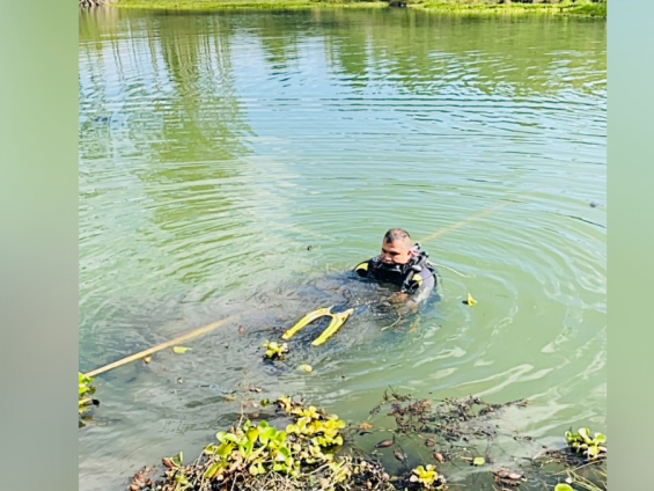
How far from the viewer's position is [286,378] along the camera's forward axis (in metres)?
2.84

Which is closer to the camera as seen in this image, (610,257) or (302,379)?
(610,257)

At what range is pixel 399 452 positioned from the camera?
7.62ft

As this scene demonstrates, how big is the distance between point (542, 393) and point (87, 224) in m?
2.91

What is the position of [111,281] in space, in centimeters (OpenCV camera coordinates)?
(-107, 18, 375)

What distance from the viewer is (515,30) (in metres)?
10.5

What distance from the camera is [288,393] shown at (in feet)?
8.99

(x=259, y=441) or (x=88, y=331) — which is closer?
(x=259, y=441)

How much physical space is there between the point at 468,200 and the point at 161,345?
2.57 metres

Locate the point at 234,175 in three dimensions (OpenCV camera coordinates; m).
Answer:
(-0.66, -0.50, 5.35)

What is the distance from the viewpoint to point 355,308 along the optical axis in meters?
3.38

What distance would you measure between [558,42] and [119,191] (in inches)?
261

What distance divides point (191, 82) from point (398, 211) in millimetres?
3723

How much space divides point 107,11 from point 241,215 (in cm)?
147

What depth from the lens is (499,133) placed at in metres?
6.16

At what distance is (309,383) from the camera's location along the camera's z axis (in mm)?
2793

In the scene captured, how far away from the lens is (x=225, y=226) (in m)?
4.45

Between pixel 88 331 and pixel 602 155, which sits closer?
pixel 88 331

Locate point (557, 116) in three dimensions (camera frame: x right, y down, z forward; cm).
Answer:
(202, -113, 651)

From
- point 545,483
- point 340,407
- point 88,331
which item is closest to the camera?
point 545,483

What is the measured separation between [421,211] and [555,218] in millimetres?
824

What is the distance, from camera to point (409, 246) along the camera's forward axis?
3491mm

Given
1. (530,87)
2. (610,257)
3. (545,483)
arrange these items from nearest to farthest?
(610,257) → (545,483) → (530,87)
